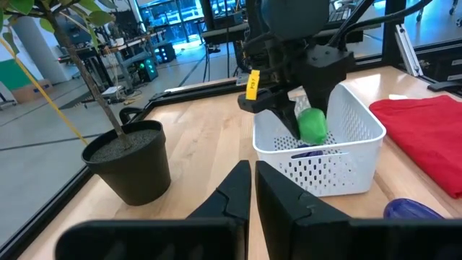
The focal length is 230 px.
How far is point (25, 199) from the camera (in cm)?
194.9
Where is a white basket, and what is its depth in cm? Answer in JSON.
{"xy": [334, 173], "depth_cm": 27.4}
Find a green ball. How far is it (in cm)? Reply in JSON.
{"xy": [312, 118], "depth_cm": 34.0}
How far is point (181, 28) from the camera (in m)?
4.264
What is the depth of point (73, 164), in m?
2.332
